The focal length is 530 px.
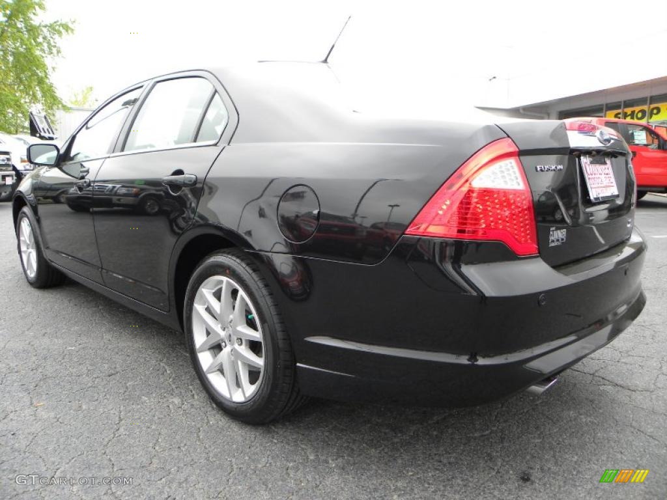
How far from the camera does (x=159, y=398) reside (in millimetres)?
2430

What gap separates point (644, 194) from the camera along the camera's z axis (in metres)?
11.9

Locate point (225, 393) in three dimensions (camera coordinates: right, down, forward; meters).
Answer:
(-0.45, 0.60, 2.24)

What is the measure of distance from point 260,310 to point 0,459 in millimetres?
1100

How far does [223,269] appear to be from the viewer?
212 cm

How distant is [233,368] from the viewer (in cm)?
221

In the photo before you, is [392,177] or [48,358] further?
[48,358]

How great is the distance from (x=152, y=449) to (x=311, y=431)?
62 centimetres

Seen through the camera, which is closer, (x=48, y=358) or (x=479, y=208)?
(x=479, y=208)

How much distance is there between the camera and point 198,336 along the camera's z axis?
7.76 feet

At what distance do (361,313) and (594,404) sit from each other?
132 centimetres

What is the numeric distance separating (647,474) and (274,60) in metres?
2.26

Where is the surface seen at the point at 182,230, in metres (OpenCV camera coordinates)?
(-0.65, -0.09, 2.30)

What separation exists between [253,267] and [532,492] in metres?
1.24

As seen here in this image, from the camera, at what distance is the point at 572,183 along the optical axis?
1817 mm

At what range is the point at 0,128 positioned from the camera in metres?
26.0

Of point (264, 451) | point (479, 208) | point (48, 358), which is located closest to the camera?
point (479, 208)

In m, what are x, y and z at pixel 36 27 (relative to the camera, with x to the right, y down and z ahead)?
(-14.67, -11.00, 26.36)

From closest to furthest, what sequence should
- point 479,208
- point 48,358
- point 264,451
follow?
point 479,208 → point 264,451 → point 48,358

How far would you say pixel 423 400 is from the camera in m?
1.73

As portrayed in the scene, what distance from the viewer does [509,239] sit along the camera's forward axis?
163cm

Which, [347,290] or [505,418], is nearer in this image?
[347,290]

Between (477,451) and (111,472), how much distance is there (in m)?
1.34
